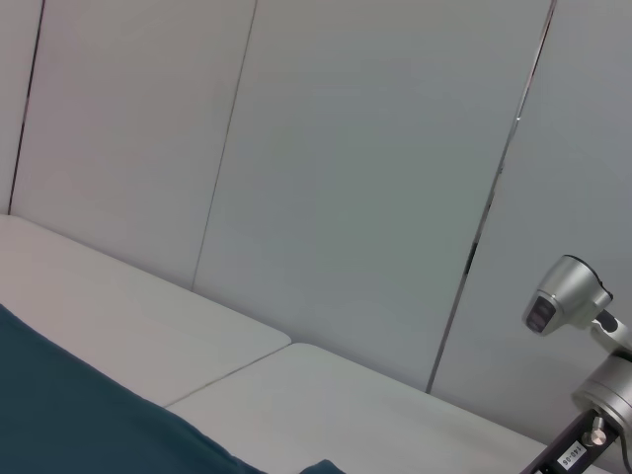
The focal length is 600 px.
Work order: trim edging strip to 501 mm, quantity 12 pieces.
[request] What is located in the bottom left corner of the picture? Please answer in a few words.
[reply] A dark teal fabric
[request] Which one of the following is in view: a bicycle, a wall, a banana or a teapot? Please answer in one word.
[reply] Wall
[request] Roughly how far is the point at 69,414 from the panelled wall at 346,178 in the actual scene (centimeters)?
[reply] 45.7 cm
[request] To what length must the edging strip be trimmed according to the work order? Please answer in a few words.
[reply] 501 mm
[request] How far from the camera would you say the panelled wall at 346,178 is (centimeters)?
[reply] 82.0 cm
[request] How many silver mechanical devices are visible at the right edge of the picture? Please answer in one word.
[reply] One
